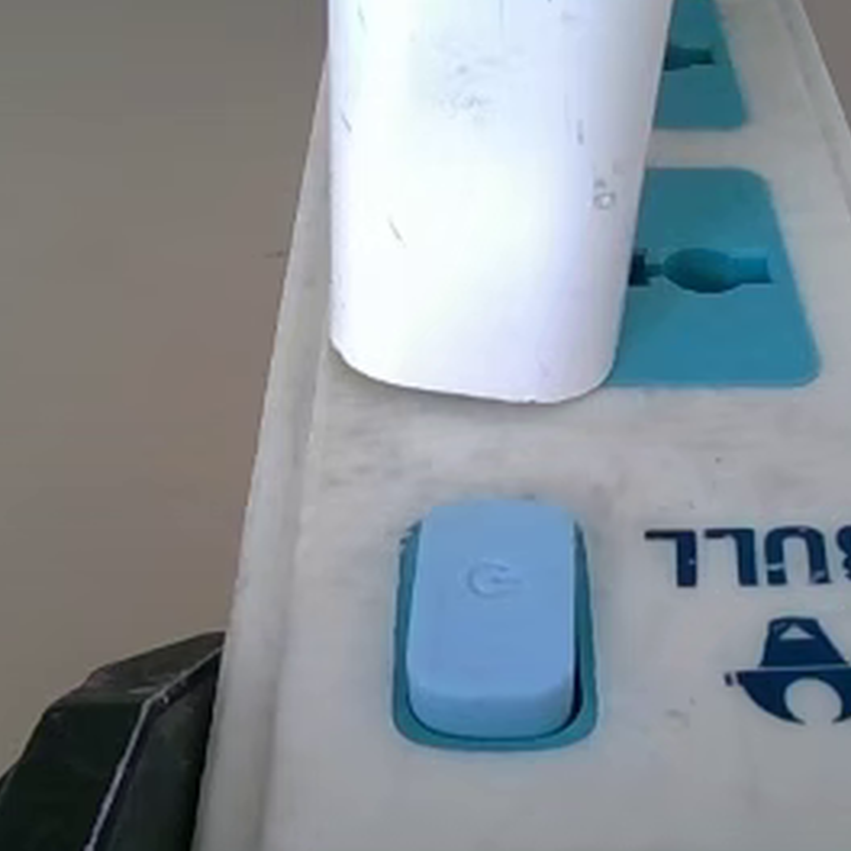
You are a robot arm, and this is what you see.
width across the switch at (488, 626): 1.2 cm
